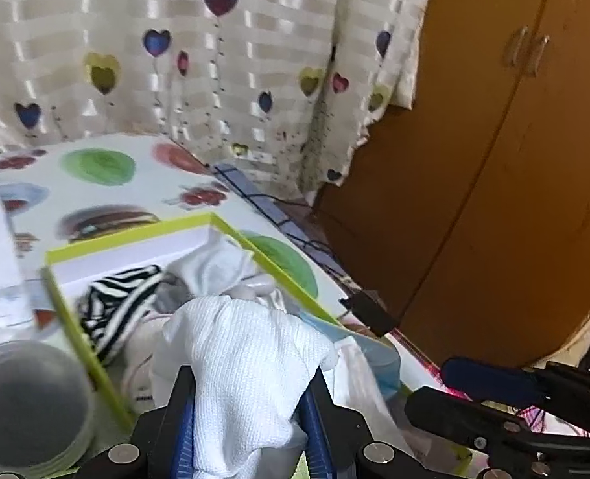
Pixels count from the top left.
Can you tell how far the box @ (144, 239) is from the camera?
~30.1cm.

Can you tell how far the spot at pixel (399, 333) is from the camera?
~33.5cm.

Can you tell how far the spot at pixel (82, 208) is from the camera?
~35.0cm.

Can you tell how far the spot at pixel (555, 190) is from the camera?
~72.1cm.

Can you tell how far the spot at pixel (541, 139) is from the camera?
~72.2cm.

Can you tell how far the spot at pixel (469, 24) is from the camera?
~76.6cm.

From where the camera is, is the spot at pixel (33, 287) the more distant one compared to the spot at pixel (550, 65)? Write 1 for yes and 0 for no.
0

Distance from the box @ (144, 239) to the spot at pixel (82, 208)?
~10.5cm.

